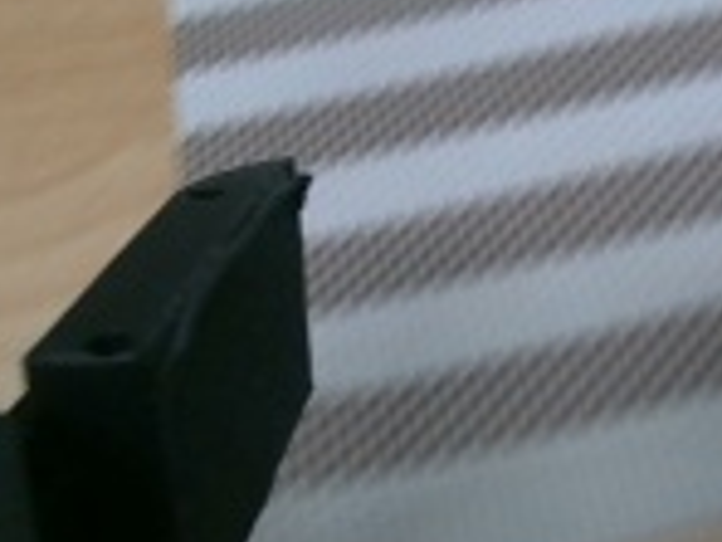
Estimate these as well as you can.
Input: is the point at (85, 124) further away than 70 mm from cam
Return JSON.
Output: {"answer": true}
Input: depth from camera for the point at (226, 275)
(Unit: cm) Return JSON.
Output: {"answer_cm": 8.1}
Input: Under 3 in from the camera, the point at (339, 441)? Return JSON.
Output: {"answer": false}
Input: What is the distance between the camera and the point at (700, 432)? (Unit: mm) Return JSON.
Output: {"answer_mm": 120}
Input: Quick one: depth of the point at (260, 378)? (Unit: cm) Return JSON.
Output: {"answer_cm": 8.9}
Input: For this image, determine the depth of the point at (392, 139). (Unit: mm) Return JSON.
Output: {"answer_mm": 148}
